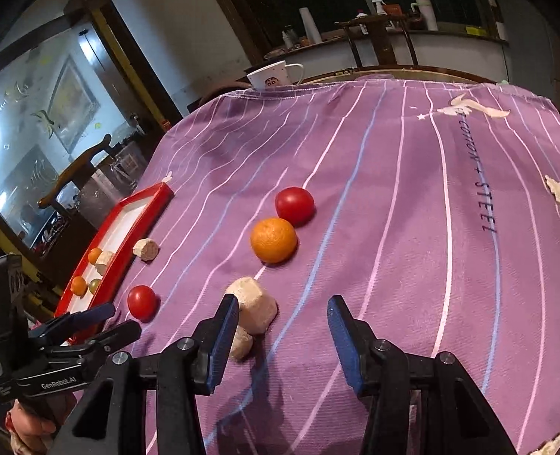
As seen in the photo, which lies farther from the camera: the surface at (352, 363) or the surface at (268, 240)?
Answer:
the surface at (268, 240)
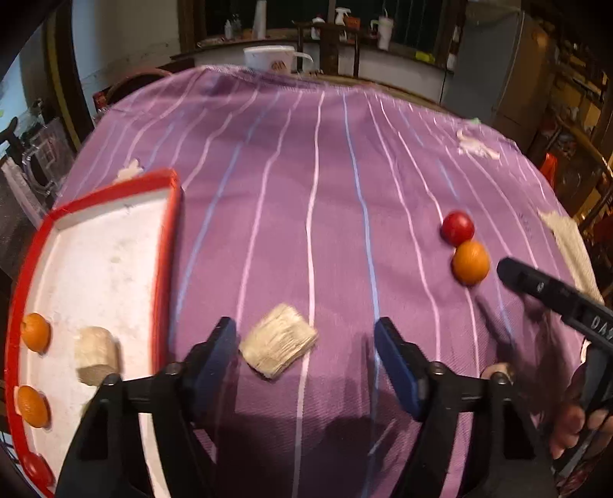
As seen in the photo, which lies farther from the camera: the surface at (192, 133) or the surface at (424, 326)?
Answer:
the surface at (192, 133)
